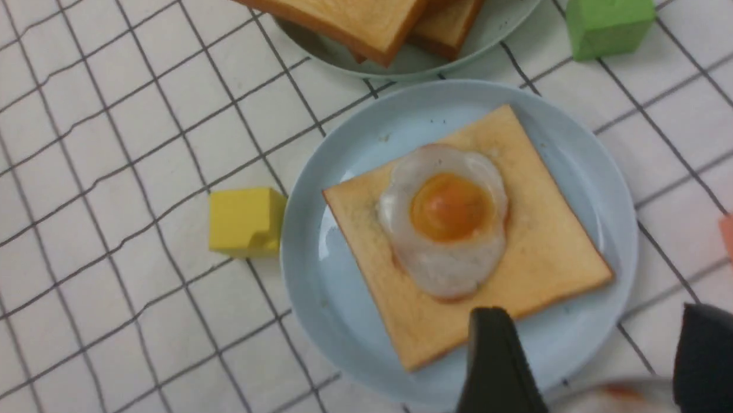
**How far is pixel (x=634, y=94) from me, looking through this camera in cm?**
~29.3cm

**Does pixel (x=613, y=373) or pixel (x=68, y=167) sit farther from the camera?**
Pixel (x=68, y=167)

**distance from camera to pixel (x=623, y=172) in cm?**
~28.5cm

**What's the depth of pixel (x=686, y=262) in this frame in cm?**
~26.8cm

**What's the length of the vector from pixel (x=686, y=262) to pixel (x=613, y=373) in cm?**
~6.8cm

